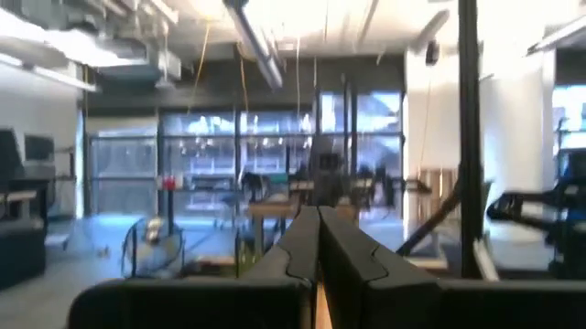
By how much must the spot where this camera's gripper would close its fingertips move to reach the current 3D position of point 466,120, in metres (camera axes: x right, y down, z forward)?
(0.409, -0.135, 0.609)

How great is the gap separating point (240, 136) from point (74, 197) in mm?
2585

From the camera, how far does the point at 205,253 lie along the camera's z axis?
3.354m

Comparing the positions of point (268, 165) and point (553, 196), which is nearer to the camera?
point (553, 196)

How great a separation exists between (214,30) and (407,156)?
3.219 m

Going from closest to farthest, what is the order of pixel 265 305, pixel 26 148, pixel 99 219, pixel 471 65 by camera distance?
pixel 265 305 < pixel 471 65 < pixel 26 148 < pixel 99 219

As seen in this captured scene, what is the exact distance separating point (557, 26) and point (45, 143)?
622.6 centimetres

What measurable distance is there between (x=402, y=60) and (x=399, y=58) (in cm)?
5.0

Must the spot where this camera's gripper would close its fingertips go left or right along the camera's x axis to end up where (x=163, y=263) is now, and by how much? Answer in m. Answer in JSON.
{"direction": "left", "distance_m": 1.367}

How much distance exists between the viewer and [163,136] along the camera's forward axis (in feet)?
15.102

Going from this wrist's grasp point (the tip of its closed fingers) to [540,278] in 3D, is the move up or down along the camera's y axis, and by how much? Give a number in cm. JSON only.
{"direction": "down", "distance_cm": 24.5}

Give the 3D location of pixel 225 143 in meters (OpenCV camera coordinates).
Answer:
(-1.053, -0.359, 4.525)

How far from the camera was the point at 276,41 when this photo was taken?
165.71 inches

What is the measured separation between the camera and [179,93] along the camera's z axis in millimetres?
4643

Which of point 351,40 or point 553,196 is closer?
point 553,196

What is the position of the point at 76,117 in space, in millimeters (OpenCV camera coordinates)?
(-3400, -780, 4571)

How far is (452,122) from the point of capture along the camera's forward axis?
13.911ft

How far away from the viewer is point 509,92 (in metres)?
3.651

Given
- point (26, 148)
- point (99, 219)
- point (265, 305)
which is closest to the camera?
point (265, 305)

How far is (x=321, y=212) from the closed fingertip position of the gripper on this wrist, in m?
0.011

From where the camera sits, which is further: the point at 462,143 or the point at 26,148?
the point at 26,148

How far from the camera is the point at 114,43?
3.883 meters

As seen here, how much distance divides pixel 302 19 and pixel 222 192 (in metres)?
2.525

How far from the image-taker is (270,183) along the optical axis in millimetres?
3580

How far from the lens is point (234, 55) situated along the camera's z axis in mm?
4579

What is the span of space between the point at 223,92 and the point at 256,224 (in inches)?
123.33

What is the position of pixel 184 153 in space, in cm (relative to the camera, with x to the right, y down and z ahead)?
(-170.2, -22.2, 457.0)
